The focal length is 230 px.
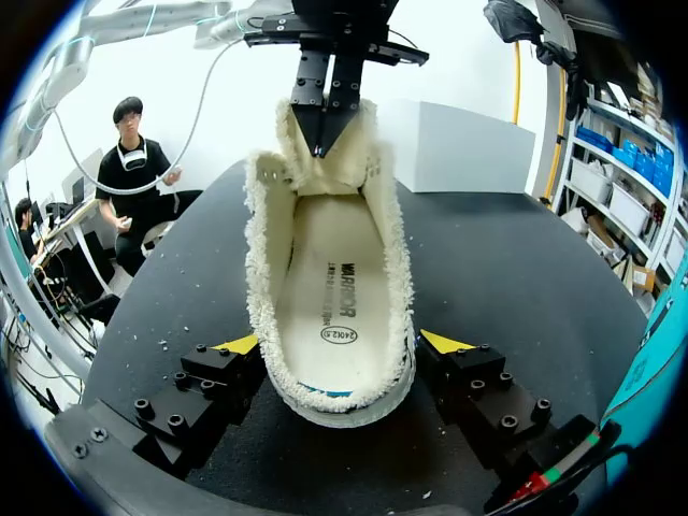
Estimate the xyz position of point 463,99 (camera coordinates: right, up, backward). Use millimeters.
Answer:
(732, 970, -1020)

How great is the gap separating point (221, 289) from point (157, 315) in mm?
70

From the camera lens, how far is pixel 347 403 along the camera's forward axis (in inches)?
2.92

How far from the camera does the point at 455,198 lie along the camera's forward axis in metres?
0.317

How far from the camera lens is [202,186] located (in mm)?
1264

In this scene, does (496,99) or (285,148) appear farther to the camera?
(496,99)

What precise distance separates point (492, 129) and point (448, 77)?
1165 millimetres

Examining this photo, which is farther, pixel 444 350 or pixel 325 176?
pixel 325 176

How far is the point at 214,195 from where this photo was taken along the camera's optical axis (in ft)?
1.184

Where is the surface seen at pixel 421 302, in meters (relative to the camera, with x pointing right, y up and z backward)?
(0.056, -0.035, -0.159)

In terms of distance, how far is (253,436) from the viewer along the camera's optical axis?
0.272ft

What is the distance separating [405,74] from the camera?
98.2 cm

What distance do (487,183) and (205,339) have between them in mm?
453

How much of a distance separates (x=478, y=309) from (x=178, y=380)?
0.613 feet

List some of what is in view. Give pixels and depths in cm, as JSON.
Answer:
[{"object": "insole", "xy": [335, 290], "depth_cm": 12.2}, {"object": "tongue", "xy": [323, 183], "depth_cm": 15.5}]

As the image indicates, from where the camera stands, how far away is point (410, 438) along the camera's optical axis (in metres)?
0.084

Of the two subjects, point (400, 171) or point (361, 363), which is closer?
point (361, 363)

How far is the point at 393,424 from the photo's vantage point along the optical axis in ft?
0.300
